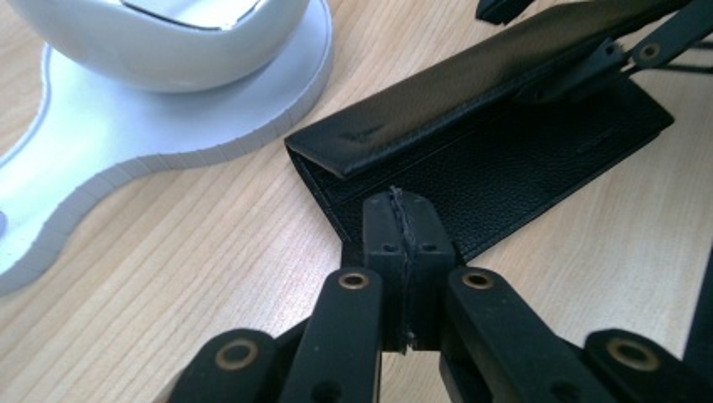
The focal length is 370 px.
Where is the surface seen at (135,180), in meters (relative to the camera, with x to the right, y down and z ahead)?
(-0.117, -0.011, 0.192)

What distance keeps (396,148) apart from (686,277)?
0.555 ft

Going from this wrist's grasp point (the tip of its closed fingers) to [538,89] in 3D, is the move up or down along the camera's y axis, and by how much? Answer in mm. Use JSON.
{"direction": "up", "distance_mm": 54}

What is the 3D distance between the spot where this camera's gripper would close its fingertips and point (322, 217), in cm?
7.6

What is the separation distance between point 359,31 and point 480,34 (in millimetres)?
79

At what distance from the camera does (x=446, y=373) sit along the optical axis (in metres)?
0.075

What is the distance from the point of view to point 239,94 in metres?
0.199

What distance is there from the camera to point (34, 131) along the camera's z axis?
189 mm

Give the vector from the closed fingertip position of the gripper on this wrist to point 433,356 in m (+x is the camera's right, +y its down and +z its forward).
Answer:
(0.023, 0.060, 0.045)

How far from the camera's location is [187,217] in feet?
0.604

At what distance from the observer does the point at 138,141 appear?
187mm

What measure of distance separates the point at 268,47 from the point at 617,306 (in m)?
0.202

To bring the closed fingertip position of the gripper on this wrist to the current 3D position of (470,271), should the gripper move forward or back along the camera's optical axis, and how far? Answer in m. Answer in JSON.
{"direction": "back", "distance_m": 0.038}

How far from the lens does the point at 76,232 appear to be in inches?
7.11

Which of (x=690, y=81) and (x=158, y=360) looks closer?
(x=158, y=360)

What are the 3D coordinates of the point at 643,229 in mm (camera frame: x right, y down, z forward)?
(144, 14, 182)

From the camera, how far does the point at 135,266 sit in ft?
0.571

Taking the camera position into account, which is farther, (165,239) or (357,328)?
(165,239)

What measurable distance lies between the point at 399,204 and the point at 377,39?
175mm

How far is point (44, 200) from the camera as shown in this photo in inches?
6.81

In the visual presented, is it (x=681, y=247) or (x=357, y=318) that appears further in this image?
(x=681, y=247)

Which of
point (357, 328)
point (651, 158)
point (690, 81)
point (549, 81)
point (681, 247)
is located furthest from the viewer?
point (690, 81)

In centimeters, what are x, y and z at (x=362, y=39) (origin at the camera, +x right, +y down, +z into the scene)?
(0.4, -10.5, 23.4)

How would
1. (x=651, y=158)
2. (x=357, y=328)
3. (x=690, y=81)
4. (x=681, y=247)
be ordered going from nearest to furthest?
1. (x=357, y=328)
2. (x=681, y=247)
3. (x=651, y=158)
4. (x=690, y=81)

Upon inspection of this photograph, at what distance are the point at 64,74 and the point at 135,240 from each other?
4.37 inches

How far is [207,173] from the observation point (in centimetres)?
19.4

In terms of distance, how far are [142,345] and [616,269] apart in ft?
0.728
